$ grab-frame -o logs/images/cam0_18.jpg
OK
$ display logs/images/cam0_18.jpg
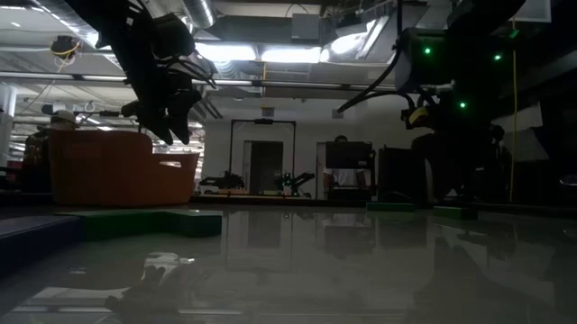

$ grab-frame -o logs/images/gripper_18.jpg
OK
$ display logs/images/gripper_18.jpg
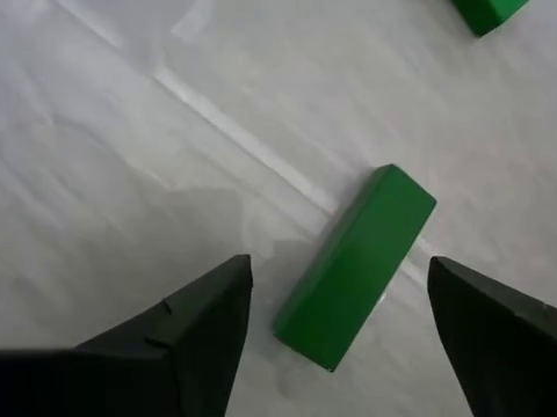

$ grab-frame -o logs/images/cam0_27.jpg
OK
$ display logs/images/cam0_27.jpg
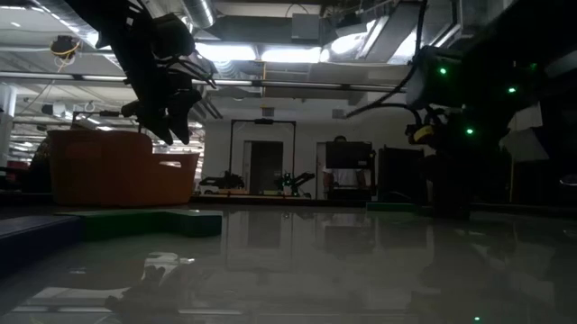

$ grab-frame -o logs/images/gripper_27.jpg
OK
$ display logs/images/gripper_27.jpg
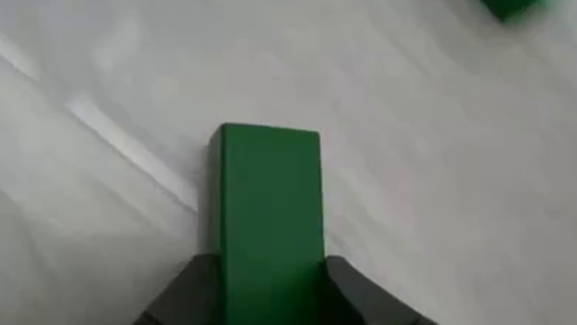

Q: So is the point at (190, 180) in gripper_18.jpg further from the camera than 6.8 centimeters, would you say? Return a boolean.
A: true
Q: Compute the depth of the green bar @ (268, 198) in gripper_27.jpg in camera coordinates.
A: Somewhere near 10.4 centimeters.
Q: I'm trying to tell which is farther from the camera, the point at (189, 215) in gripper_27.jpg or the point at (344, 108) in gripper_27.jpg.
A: Farther: the point at (344, 108) in gripper_27.jpg
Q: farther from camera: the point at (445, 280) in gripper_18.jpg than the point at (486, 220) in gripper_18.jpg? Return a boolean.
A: false
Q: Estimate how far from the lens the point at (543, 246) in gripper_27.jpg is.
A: Depth: 14.4 centimeters.
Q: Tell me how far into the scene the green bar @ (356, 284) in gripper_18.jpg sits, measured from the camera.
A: 13.2 centimeters from the camera.
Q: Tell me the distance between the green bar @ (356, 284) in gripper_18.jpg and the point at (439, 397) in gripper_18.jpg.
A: approx 6.4 centimeters
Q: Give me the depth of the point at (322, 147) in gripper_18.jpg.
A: 14.5 centimeters, roughly.
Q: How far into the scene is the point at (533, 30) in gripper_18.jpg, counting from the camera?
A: That's 16.6 centimeters.
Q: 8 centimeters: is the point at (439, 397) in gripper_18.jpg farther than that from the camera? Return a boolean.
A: true
